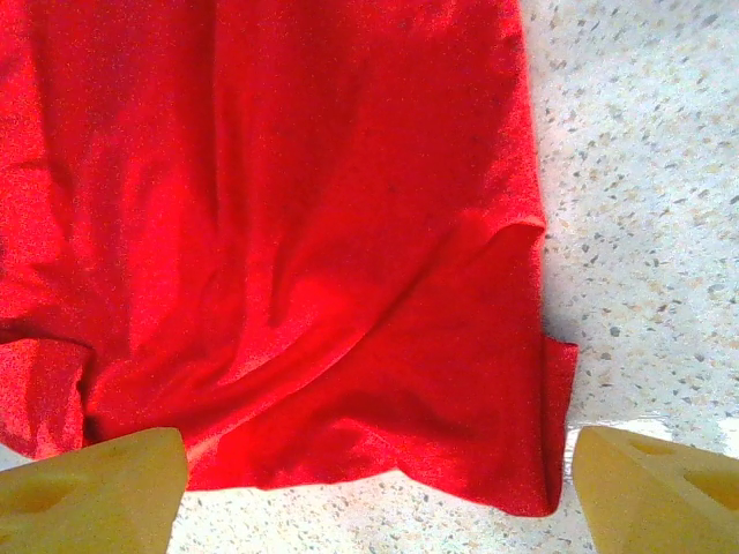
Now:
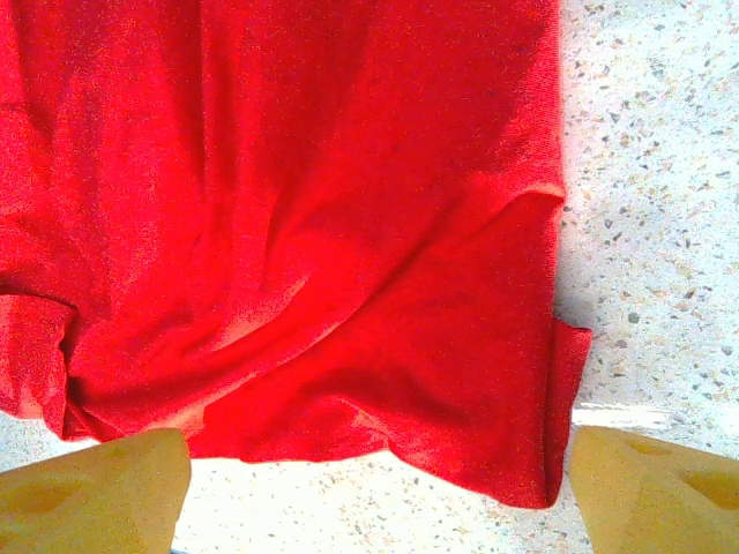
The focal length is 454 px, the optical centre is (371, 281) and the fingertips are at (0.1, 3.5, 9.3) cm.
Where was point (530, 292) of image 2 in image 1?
[520, 312]
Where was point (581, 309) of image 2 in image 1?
[567, 326]
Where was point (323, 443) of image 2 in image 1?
[336, 466]
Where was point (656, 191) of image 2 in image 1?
[624, 217]
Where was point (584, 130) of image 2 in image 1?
[558, 167]
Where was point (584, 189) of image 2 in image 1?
[562, 219]
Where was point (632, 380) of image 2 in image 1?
[618, 389]
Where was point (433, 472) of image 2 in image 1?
[442, 488]
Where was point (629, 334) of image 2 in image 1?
[612, 346]
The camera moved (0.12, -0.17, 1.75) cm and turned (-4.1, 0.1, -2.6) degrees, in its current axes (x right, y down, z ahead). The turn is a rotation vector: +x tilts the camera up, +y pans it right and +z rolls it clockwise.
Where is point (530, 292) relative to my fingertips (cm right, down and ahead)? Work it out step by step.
Same point in image 1: (520, 312)
Lens distortion: small
Corrected for the turn = (520, 312) rotated by (4.1, -0.1, 2.6) degrees = (518, 286)
Disparity in x = 518 − 530 = -12 px
Pixels from centre = 518 − 371 = 147 px
Depth = (focal length × move right − pixels from centre × move ahead) ÷ disparity = (454 × 0.12 − 147 × 1.75) ÷ (-12) = (54.48 − 257.25) ÷ (-12) = -202.77 ÷ (-12) = 16.9 cm
Right of the camera = (x − centre x) × depth ÷ focal length = (530 − 371) × 16.9 ÷ 454 = 5.9 cm
Down from the camera = (y − centre y) × depth ÷ focal length = (292 − 281) × 16.9 ÷ 454 = 0.4 cm
Offset = (right, down, depth) − fingertips = (5.9, 0.4, 16.9) − (0.1, 3.5, 9.3) = (5.8, -3.1, 7.6) cm
Is that point where the fingertips would close? no
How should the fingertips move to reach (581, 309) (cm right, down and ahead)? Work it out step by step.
Same point in image 1: (567, 326)
Lens distortion: small
Corrected for the turn = (567, 326) rotated by (4.1, -0.1, 2.6) degrees = (564, 302)
Disparity in x = 564 − 581 = -17 px
Pixels from centre = 564 − 371 = 193 px
Depth = (focal length × move right − pixels from centre × move ahead) ÷ disparity = (454 × 0.12 − 193 × 1.75) ÷ (-17) = (54.48 − 337.75) ÷ (-17) = -283.27 ÷ (-17) = 16.7 cm
Right of the camera = (x − centre x) × depth ÷ focal length = (581 − 371) × 16.7 ÷ 454 = 7.7 cm
Down from the camera = (y − centre y) × depth ÷ focal length = (309 − 281) × 16.7 ÷ 454 = 1.0 cm
Offset = (right, down, depth) − fingertips = (7.7, 1.0, 16.7) − (0.1, 3.5, 9.3) = (7.6, -2.5, 7.4) cm
Is that point where the fingertips would close? no
